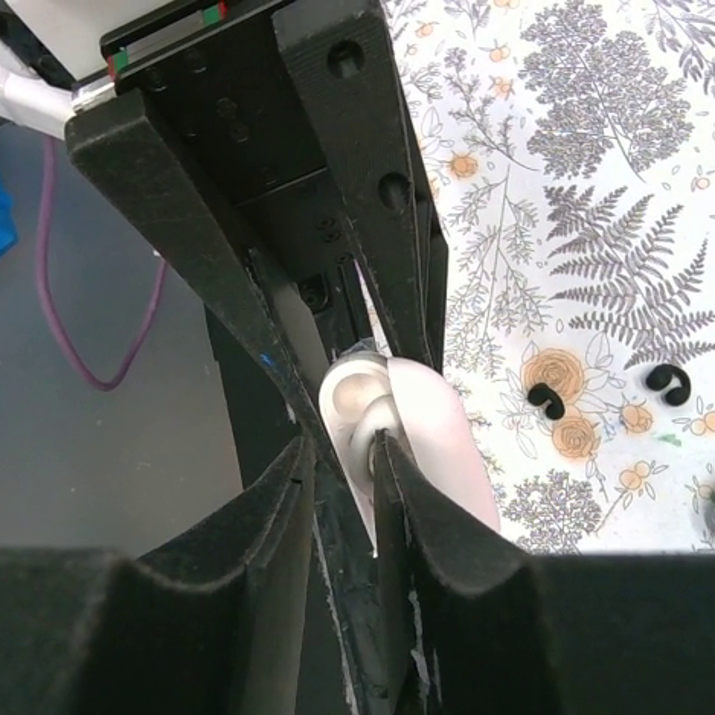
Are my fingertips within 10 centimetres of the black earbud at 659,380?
No

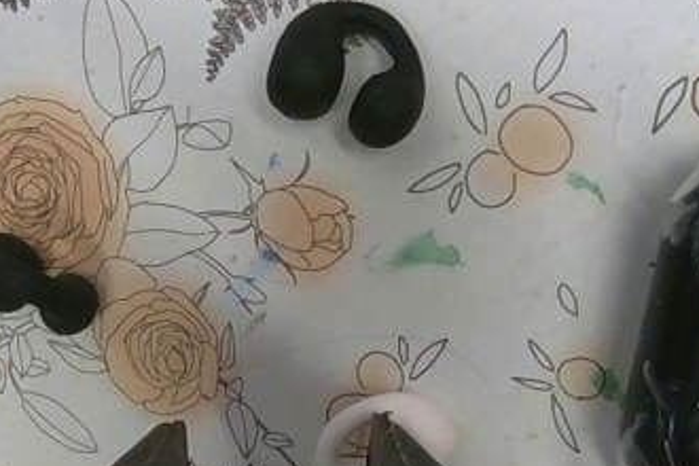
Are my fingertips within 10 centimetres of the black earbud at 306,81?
Yes

